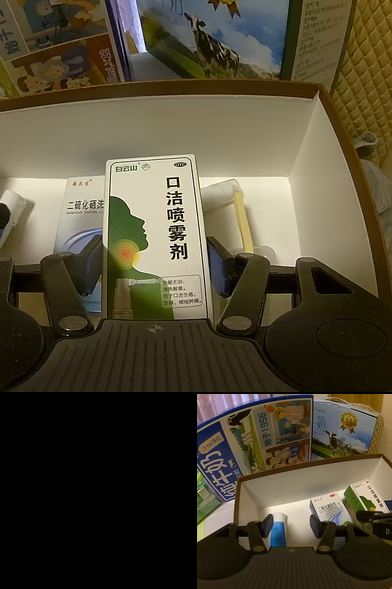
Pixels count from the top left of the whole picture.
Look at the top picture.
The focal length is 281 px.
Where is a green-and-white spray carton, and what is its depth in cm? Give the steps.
Position in the image: (156, 216)
Edges: (102, 238), (205, 238)
Apparent size = 205 - 102 = 103 px
Real size: about 5.0 cm
Depth = focal length * real size / apparent size = 281 * 5.0 / 103 = 13.6 cm
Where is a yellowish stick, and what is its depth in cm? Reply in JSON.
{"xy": [242, 216], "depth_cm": 23.5}
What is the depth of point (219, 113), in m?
0.203
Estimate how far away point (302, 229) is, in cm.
22.0
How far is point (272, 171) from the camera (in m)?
0.256
